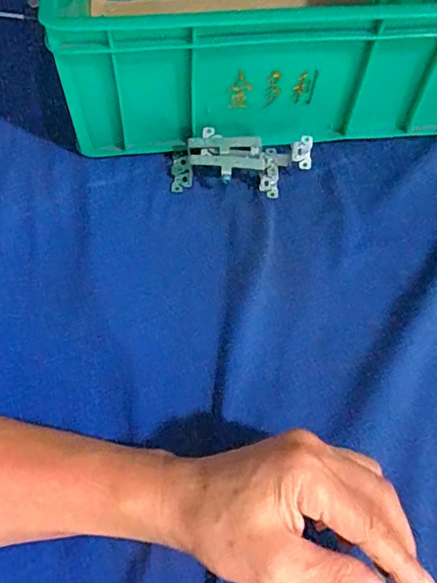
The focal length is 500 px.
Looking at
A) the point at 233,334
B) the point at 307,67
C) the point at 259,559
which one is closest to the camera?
the point at 259,559

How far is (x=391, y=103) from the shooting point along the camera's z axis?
487mm

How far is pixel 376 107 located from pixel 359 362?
26.0 cm

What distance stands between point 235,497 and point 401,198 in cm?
33.4

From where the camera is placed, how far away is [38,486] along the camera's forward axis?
28.8 centimetres

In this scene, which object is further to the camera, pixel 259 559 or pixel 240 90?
pixel 240 90

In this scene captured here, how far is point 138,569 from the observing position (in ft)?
1.045

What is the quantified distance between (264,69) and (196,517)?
0.362 meters

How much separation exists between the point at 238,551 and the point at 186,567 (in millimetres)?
69

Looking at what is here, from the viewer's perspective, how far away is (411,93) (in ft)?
1.572

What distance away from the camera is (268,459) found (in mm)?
273

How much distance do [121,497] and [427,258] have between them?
0.322 meters

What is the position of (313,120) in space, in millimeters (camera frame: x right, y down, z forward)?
(96, -173, 496)

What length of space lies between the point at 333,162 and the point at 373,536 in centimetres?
35.0

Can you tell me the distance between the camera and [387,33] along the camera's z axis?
41.7 centimetres

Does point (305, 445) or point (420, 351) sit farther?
point (420, 351)

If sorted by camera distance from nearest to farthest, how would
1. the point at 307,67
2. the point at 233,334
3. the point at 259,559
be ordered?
the point at 259,559
the point at 233,334
the point at 307,67

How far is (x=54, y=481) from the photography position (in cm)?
28.8

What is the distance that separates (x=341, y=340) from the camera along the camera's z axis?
402 mm

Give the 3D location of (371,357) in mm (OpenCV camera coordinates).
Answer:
(118, 51, 396)

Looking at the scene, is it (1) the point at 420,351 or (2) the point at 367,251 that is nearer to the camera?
(1) the point at 420,351

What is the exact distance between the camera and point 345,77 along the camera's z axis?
45.8 centimetres

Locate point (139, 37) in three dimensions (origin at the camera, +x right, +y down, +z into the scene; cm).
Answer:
(-6.3, -20.4, 38.9)
